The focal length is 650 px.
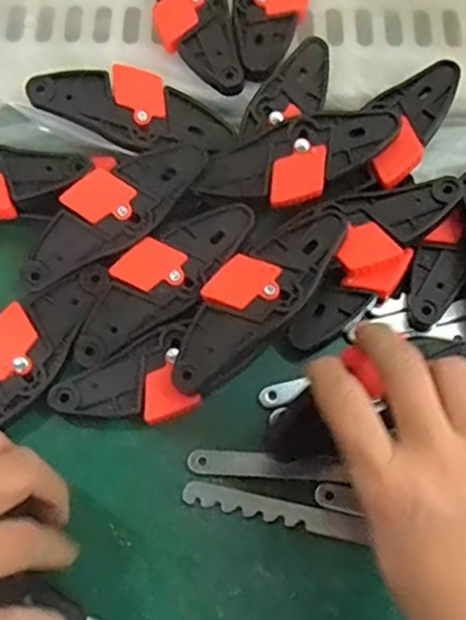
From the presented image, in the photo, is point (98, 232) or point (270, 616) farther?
point (98, 232)

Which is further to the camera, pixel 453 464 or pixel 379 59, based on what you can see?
pixel 379 59

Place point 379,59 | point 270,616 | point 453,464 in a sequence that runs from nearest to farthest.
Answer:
point 453,464 < point 270,616 < point 379,59

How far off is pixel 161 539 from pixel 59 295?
0.14 m

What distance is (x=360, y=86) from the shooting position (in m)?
0.40

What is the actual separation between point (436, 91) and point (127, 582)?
1.070ft

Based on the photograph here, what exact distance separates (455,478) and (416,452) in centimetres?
1.7

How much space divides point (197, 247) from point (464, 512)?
198mm

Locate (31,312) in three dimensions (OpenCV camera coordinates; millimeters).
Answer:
(-115, 1, 367)

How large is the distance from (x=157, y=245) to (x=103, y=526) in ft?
0.51

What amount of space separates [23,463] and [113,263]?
0.406 feet

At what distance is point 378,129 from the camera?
0.38m

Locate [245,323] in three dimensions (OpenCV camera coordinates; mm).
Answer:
(7, 7, 345)

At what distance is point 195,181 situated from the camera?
374mm

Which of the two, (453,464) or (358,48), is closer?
(453,464)

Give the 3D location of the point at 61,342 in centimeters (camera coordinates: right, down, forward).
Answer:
(-9.6, 1.8, 36.1)

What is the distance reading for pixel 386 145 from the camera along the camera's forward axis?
0.38m

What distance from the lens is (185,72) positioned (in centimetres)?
40.5

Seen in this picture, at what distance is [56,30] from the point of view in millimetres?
420

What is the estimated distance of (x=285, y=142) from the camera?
375 mm

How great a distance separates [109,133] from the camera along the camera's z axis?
0.39 m

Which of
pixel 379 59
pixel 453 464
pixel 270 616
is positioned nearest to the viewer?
pixel 453 464

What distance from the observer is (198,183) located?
0.37m
